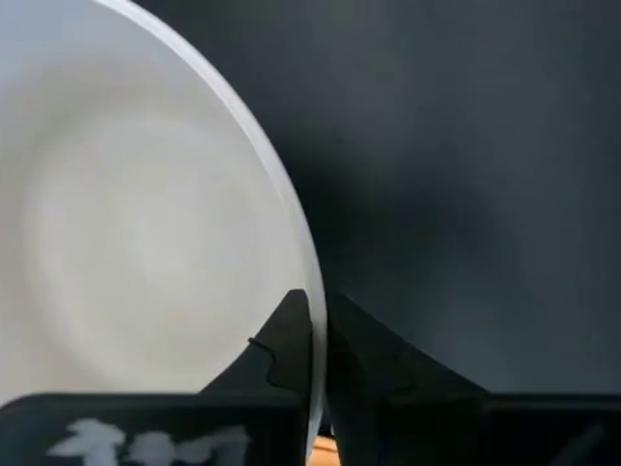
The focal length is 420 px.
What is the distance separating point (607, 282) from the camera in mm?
228

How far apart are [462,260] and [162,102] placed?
0.180 m

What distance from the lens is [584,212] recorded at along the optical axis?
8.91 inches

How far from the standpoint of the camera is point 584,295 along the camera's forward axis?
0.230 m

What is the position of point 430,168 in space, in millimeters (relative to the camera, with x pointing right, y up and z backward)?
(65, 35, -238)

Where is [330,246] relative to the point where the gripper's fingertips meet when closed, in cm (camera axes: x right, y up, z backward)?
(1.1, 1.1, -14.4)

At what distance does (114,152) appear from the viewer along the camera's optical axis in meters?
0.147

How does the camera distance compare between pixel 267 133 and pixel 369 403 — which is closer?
pixel 369 403

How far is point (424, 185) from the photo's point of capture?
24.0 cm

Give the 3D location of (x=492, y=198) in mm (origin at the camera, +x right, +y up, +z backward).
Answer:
(96, 18, -234)

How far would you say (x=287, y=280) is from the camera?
137 mm

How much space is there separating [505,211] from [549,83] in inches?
2.64

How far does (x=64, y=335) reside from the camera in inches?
6.28

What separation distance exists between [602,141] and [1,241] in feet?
0.907

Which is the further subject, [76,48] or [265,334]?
[76,48]

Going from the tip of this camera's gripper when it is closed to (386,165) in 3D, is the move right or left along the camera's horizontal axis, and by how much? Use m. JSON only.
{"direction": "right", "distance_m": 0.042}

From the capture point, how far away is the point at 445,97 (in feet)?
0.764

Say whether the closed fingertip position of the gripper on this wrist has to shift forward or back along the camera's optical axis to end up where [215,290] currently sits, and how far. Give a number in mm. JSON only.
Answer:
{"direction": "forward", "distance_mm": 42}

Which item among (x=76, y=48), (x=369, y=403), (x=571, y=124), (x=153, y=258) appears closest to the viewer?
(x=369, y=403)

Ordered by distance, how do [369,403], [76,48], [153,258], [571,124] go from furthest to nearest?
[571,124] → [153,258] → [76,48] → [369,403]

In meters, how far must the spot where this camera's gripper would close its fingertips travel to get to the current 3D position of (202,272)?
0.059

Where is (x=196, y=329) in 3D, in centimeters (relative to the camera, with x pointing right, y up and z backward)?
(-4.3, -3.6, -15.5)

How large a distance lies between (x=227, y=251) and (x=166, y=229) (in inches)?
1.00

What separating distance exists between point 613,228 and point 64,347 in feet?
0.865

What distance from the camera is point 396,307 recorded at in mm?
251

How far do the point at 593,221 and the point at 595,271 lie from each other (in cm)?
2.5

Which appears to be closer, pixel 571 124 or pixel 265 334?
pixel 265 334
